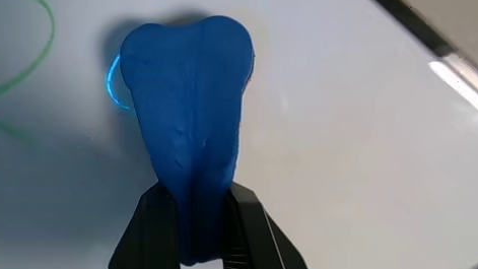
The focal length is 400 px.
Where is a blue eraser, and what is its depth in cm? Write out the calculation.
Position in the image: (186, 74)
Endpoints: (183, 26), (211, 259)
Apparent size = √((211 − 183)² + (259 − 26)²) = 235 px
True size ≈ 7.1 cm
Depth = focal length × true size / apparent size = 400 × 7.1 / 235 = 12.1 cm
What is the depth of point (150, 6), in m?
0.144
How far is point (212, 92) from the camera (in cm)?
11.4
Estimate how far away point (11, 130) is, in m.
0.161
